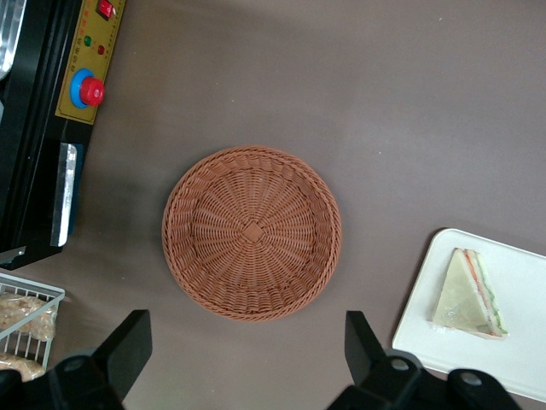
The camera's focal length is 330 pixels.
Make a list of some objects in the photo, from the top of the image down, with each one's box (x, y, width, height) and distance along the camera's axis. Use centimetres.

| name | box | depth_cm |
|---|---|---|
| black toaster oven | [0, 0, 125, 269] | 42.8 |
| round wicker basket | [162, 146, 179, 175] | 58.2 |
| white rectangular plate | [392, 229, 154, 173] | 59.8 |
| wrapped triangle sandwich | [433, 249, 75, 90] | 57.5 |
| white wire basket | [0, 272, 65, 97] | 62.3 |
| plastic-wrapped bread | [0, 293, 56, 49] | 57.7 |
| plastic-wrapped bread | [0, 353, 45, 29] | 60.7 |

